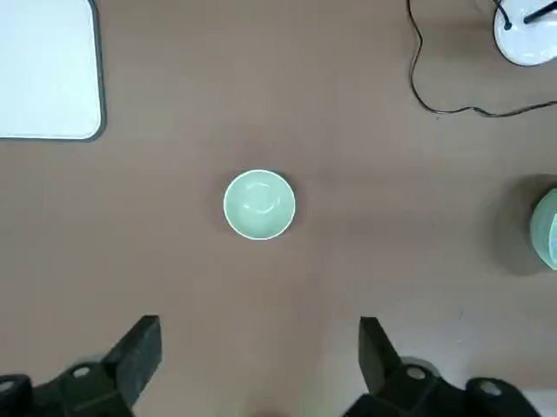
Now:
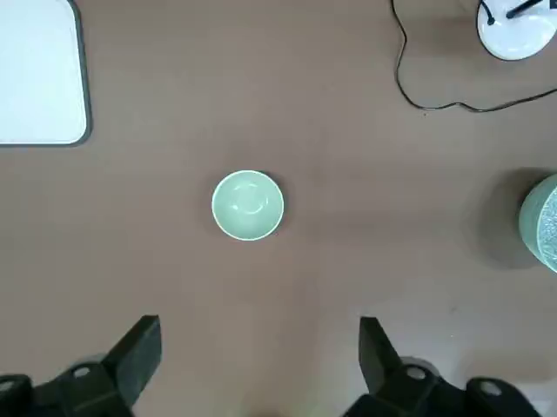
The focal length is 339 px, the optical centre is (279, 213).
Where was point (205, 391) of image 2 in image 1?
[211, 388]
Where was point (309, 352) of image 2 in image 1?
[315, 352]
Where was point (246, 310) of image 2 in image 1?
[254, 309]
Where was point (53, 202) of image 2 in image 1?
[66, 198]
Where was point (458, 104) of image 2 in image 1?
[472, 108]
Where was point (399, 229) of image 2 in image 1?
[408, 232]
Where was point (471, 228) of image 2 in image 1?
[481, 233]
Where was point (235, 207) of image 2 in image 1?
[246, 206]
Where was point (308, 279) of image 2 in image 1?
[316, 280]
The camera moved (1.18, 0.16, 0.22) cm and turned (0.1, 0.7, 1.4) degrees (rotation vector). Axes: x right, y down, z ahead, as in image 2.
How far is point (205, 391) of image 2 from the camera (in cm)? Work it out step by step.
Match in image 1: (211, 388)
Lens distortion: small
With the camera's turn undone = (211, 388) rotated by (-0.1, -0.7, -1.4) degrees = (211, 391)
Parallax in x = 211 − 205 = 6 px, too small to triangulate
Estimated depth ≈ 69.4 cm
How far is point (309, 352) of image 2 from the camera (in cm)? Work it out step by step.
Match in image 1: (315, 352)
Lens distortion: small
With the camera's turn undone = (315, 352) rotated by (-0.1, -0.7, -1.4) degrees = (314, 352)
Parallax in x = 314 − 309 = 5 px, too small to triangulate
Estimated depth ≈ 68.5 cm
